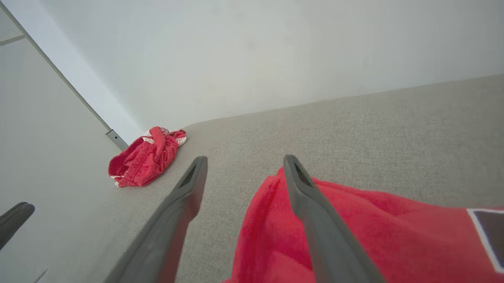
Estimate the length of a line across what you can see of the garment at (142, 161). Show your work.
Real span ≈ 18.6 cm
Opposite edges: (115, 183), (182, 130)
Span in pixels = √((182 - 115)² + (183 - 130)²) = 85 px
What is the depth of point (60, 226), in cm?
83.8
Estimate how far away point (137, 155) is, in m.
0.36
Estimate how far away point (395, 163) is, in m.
0.18
